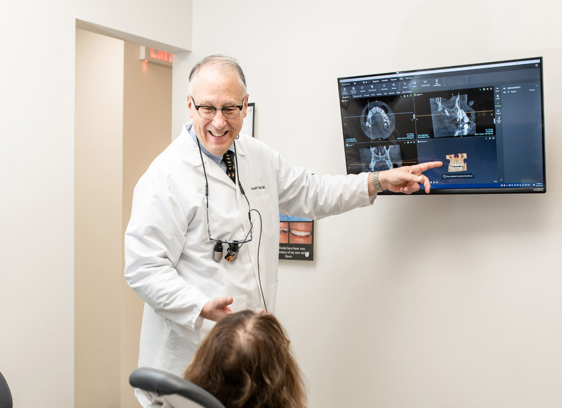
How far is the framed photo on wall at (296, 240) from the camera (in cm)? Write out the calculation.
Endpoints: (296, 216), (296, 260)
Actual size ≈ 23.6 cm
Size in the image = 260 − 216 = 44 px
Focal length ≈ 520 px
Distance = focal length × actual size / size in the image = 520 × 23.6 / 44 = 278.9 cm
